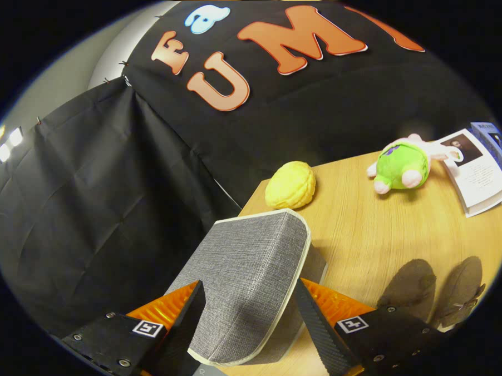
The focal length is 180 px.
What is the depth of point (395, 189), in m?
0.328
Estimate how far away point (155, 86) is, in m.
0.686
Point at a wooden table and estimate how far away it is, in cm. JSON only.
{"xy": [367, 233], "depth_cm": 31.7}
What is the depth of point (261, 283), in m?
0.192
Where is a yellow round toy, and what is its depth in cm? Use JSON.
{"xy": [290, 184], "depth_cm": 48.8}
